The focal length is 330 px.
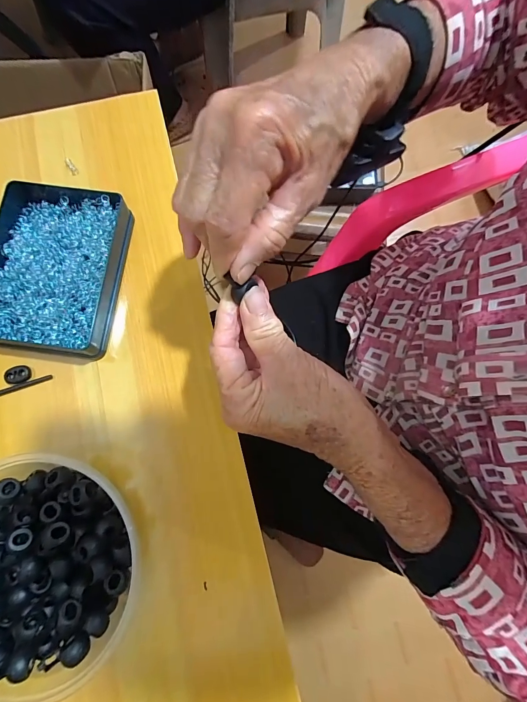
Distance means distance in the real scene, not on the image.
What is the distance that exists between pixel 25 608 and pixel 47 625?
27 mm

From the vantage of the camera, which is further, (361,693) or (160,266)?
(361,693)

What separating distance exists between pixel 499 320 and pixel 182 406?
0.238m

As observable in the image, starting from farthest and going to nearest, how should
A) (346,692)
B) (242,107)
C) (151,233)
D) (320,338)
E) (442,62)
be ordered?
(346,692) > (320,338) > (151,233) > (442,62) > (242,107)

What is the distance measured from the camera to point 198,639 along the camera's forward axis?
24.4cm

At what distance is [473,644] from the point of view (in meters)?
0.215

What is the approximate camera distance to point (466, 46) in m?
0.236

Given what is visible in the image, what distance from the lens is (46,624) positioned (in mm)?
209

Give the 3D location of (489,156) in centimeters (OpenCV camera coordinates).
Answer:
(23.2, -20.4, 36.9)

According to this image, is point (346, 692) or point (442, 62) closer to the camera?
point (442, 62)

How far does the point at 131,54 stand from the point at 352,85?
0.603 metres

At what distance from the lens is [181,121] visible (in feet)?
2.819

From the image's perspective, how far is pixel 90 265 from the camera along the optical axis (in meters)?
0.275

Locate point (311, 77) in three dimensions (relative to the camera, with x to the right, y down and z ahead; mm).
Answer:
(23, -137, 168)

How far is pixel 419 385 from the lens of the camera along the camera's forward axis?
11.27 inches

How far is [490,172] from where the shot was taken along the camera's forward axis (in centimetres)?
36.5

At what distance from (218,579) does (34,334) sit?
25.2 cm

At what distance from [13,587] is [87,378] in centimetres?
15.6

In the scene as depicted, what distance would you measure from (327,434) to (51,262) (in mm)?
270

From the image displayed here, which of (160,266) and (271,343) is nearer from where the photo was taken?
(271,343)

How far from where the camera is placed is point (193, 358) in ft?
0.950

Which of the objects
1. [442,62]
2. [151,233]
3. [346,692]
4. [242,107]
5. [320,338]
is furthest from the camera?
[346,692]

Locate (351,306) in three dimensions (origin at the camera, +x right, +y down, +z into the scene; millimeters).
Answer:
(95, -51, 379)
